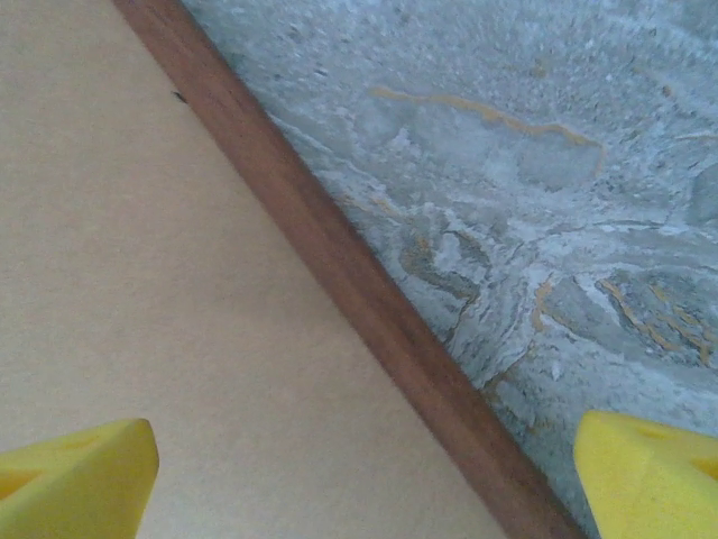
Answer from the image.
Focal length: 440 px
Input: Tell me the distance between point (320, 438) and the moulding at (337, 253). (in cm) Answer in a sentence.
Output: In the real scene, point (320, 438) and the moulding at (337, 253) are separated by 5.9 cm, point to point.
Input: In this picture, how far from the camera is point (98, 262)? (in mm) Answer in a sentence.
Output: Point (98, 262) sits 150 mm from the camera.
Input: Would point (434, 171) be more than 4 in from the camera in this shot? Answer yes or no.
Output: Yes.
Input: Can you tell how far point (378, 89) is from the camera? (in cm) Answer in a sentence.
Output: In this image, the depth of point (378, 89) is roughly 13.0 cm.
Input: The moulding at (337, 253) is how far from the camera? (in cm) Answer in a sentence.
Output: In this image, the depth of the moulding at (337, 253) is roughly 12.3 cm.
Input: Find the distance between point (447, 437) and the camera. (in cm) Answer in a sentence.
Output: The camera sees point (447, 437) at a depth of 11.5 cm.
